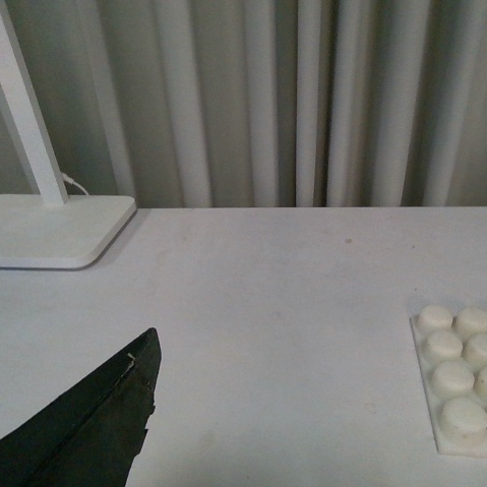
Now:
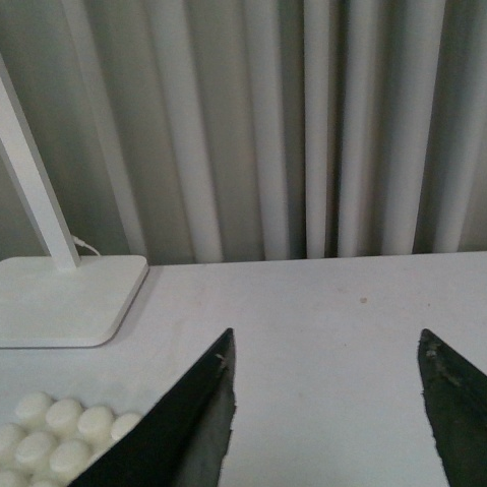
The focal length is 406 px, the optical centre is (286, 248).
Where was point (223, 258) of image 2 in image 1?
[212, 207]
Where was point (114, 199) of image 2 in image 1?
[105, 140]
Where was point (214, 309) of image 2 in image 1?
[198, 243]
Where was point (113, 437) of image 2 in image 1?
[86, 334]
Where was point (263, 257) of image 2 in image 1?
[252, 209]
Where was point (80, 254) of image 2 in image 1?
[69, 193]
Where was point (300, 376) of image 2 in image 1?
[279, 299]
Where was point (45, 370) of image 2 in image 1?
[25, 287]
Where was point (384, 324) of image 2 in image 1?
[367, 261]
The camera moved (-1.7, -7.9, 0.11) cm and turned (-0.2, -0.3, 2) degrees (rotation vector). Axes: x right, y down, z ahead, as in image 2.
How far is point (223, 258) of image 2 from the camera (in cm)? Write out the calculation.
Same point in image 1: (212, 207)
Lens distortion: small
With the camera's turn undone = (212, 207) rotated by (0.2, 0.3, -2) degrees = (213, 208)
Shift in y = 208 - 258 = -50 px
Pixels from centre = 208 - 248 = -40 px
Depth = (focal length * move down - pixels from centre * move ahead) / shift = (406 * (-7.9) - (-40) * 0.11) / (-50) = (-3207.4 - (-4.4)) / (-50) = -3203 / (-50) = 64.1 cm
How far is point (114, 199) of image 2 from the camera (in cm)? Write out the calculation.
Same point in image 1: (105, 140)
Lens distortion: small
With the camera's turn undone = (105, 140) rotated by (0.2, 0.3, -2) degrees = (104, 145)
Shift in y = 145 - 199 = -54 px
Pixels from centre = 145 - 248 = -103 px
Depth = (focal length * move down - pixels from centre * move ahead) / shift = (406 * (-7.9) - (-103) * 0.11) / (-54) = (-3207.4 - (-11.33)) / (-54) = -3196.07 / (-54) = 59.2 cm
